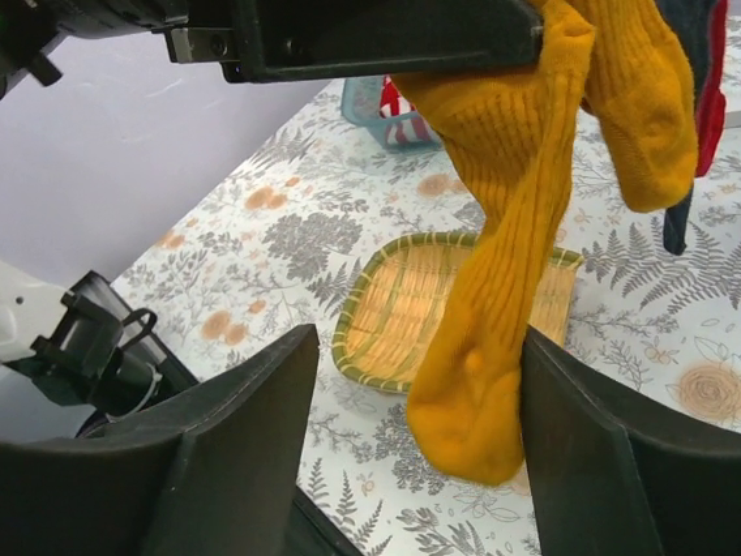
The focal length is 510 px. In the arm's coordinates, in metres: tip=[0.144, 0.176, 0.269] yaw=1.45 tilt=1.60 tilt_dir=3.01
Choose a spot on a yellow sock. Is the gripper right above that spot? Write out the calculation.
Yellow sock: at (639, 89)
Where the gripper would land: (563, 549)
Offset right in the picture ~ 0.078 m
Offset up in the picture ~ 0.049 m
Picture right, in the arm's axes = (cos(yaw), sin(yaw)) = (cos(1.45), sin(1.45)) = (0.121, 0.993)
Picture up, in the arm's axes = (-sin(yaw), cos(yaw)) = (-0.993, 0.121)
Move = offset right * picture right + offset up * picture up = 0.078 * (0.121, 0.993) + 0.049 * (-0.993, 0.121) = (-0.039, 0.083) m
Target = tip + move = (0.144, 0.176) + (-0.039, 0.083) = (0.105, 0.259) m
Distance to move = sqrt((-0.039)**2 + 0.083**2) = 0.092 m
Lined up (within 0.02 m)? 0.092 >= 0.02, so no
